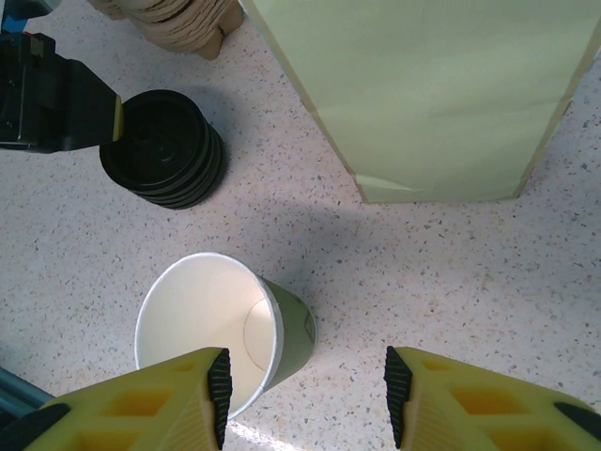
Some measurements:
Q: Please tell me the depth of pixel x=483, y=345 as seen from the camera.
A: Relative to the camera, pixel x=483, y=345 sits at a depth of 24.2 centimeters.
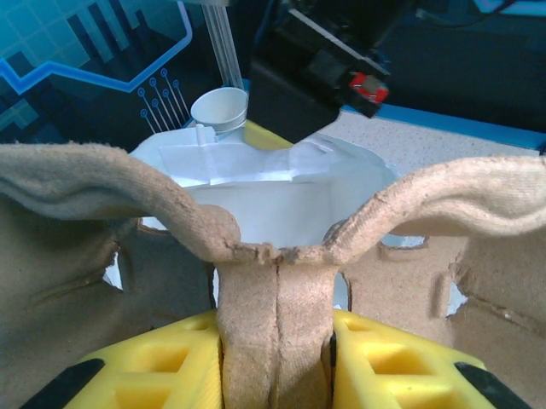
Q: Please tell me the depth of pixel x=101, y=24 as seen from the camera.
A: Relative to the camera, pixel x=101, y=24 sits at a depth of 56.1 centimeters.
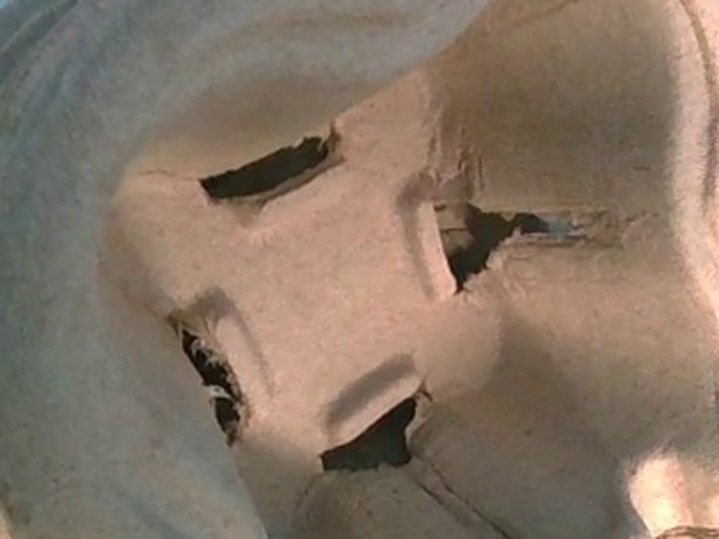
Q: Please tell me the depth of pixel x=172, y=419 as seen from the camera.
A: Relative to the camera, pixel x=172, y=419 sits at a depth of 8.9 centimeters.
